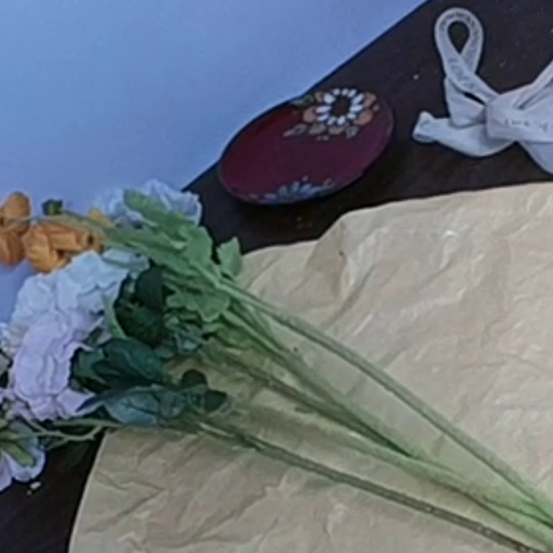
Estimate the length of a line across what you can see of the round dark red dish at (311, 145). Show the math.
Real size ≈ 15.4 cm
Opposite edges: (221, 183), (391, 113)
Apparent size = sqrt((391 - 221)^2 + (183 - 113)^2) = 184 px
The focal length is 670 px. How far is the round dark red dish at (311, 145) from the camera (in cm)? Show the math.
Depth = focal length * real size / apparent size = 670 * 15.4 / 184 = 56.1 cm
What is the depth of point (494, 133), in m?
0.44
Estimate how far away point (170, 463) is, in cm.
39.6
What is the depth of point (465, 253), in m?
0.40
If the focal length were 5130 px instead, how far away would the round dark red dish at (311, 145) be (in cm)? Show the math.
Depth = focal length * real size / apparent size = 5130 * 15.4 / 184 = 429.4 cm
